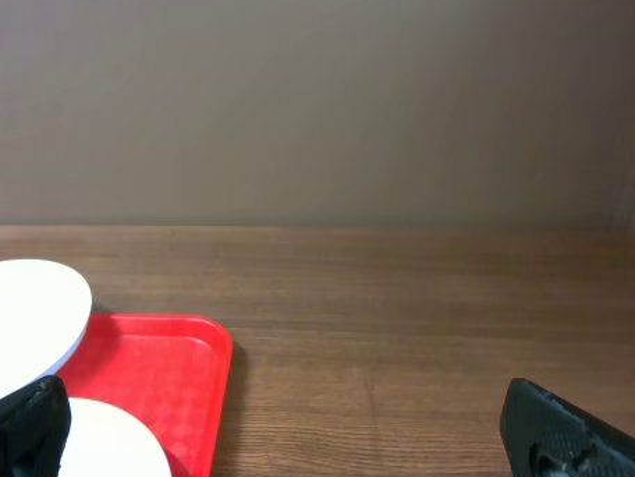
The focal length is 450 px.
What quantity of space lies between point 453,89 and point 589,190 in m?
0.244

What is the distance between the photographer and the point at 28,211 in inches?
23.71

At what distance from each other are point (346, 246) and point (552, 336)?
9.72 inches

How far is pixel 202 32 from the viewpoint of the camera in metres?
0.517

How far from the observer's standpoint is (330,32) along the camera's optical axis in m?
0.526

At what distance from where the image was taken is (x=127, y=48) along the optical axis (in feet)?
1.701

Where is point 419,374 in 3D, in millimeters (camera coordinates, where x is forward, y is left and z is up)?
(374, -82, -110)

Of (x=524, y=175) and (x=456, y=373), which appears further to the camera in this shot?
(x=524, y=175)

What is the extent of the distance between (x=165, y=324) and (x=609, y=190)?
0.600 meters

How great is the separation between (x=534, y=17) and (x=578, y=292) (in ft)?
1.032

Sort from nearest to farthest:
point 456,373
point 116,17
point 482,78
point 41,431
point 41,431
point 456,373
point 116,17
point 482,78

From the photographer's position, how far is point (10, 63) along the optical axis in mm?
517

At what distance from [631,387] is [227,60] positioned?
20.07 inches

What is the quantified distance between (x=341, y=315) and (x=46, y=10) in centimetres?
48.0

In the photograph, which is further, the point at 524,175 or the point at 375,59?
the point at 524,175

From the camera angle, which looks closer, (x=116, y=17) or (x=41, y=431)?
(x=41, y=431)

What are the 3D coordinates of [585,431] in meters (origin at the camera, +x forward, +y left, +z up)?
(0.074, -0.042, -0.030)

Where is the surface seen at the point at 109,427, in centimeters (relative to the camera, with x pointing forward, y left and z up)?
(28.6, 13.6, -12.3)

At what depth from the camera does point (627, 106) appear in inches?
23.09

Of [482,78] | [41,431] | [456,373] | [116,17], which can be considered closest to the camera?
[41,431]

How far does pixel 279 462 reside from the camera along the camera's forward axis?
0.292m

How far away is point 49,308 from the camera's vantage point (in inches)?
15.63

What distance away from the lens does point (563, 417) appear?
3.10 inches
